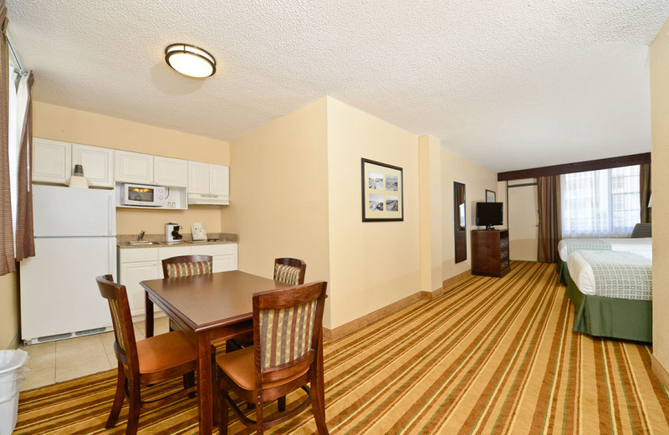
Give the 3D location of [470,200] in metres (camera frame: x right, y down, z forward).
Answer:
(3.07, -0.39, 6.21)

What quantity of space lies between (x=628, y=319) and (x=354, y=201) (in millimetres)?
2947

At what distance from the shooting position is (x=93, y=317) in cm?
307

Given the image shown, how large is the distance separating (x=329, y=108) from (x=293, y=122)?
24.9 inches

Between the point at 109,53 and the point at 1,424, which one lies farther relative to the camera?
the point at 109,53

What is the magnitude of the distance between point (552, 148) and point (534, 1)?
472cm

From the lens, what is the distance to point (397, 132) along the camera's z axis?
399cm

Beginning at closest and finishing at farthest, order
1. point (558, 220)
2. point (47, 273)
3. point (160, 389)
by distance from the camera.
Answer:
point (160, 389), point (47, 273), point (558, 220)

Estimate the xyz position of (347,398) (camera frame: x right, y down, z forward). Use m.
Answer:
(0.09, 1.30, 1.97)

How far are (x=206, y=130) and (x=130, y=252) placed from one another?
194cm

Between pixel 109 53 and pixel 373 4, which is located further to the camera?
pixel 109 53

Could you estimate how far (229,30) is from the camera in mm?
1947

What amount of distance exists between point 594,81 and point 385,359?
341 cm

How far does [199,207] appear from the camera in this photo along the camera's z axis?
4.57 m

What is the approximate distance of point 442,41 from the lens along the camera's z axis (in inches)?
82.0

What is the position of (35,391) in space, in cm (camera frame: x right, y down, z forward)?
(-224, 130, 205)

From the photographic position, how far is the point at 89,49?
2170 millimetres

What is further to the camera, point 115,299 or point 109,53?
point 109,53

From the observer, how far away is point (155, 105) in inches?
126

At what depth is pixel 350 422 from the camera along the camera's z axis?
1.75m

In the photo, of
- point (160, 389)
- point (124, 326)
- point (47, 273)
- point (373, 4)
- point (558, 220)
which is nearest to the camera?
point (124, 326)

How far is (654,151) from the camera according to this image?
7.05ft

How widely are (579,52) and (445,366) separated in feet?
9.34
